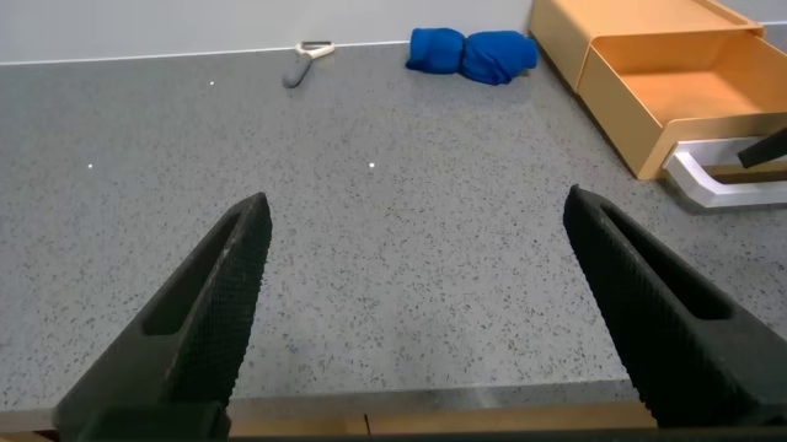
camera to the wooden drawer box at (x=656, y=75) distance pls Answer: roughly 50.7 centimeters
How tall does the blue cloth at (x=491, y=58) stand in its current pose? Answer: roughly 4.7 centimeters
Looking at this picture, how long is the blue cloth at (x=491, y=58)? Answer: roughly 16.4 centimeters
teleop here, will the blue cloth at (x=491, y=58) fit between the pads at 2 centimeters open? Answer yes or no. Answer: no
